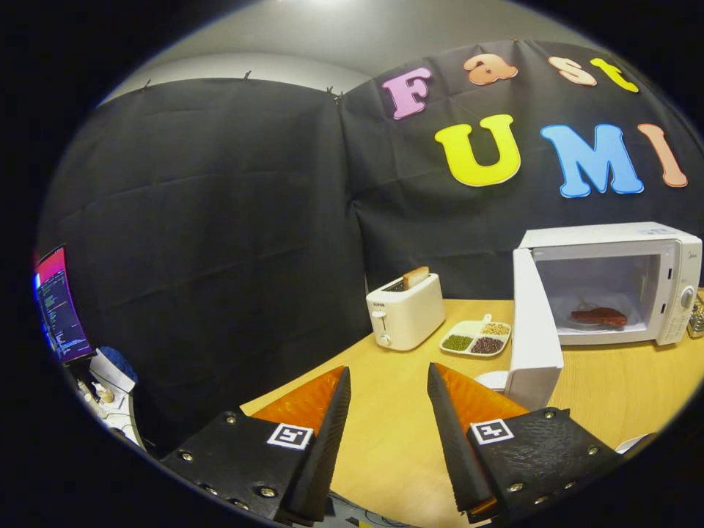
Point (422, 128) and the pale plate at pixel (582, 323) sit about 92.5 cm from each other.
Seen from the camera, of the pale plate at pixel (582, 323) and point (262, 124) the further one is point (262, 124).
As the crow flies, point (326, 397) to point (375, 349) is 52.2 cm.
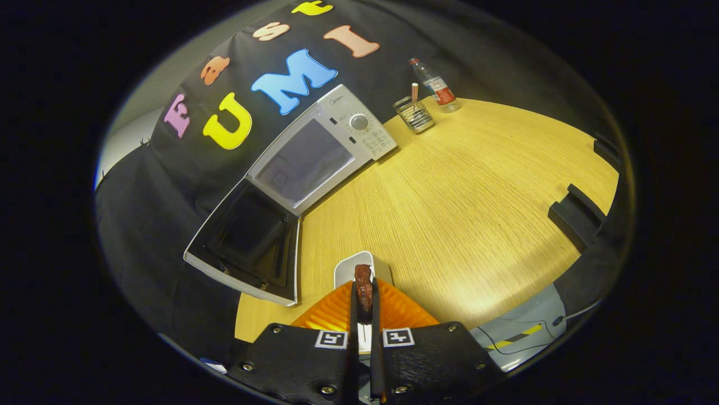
The orange ribbed plate at pixel (331, 312) and the microwave at pixel (322, 149) sit about 44.0 cm from each other.
Seen from the camera, of the orange ribbed plate at pixel (331, 312) and the desk at pixel (460, 197) the further one is the desk.
As the crow flies, the small white container at pixel (345, 267) to the desk at pixel (460, 197) is 19.3 cm.
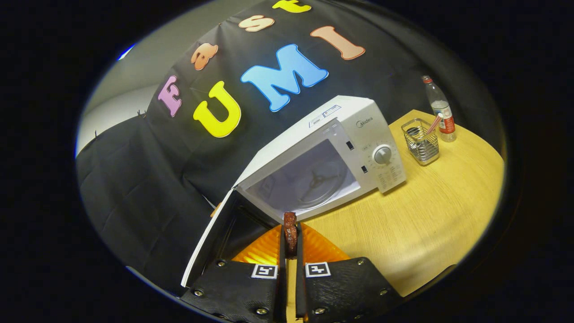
The orange plate at pixel (264, 251) and point (359, 217) sit about 28.2 cm from each other.
Seen from the camera, of point (171, 150) and the orange plate at pixel (264, 251) the further one is point (171, 150).
As the crow flies, point (171, 150) to point (372, 146) is 114.3 cm.
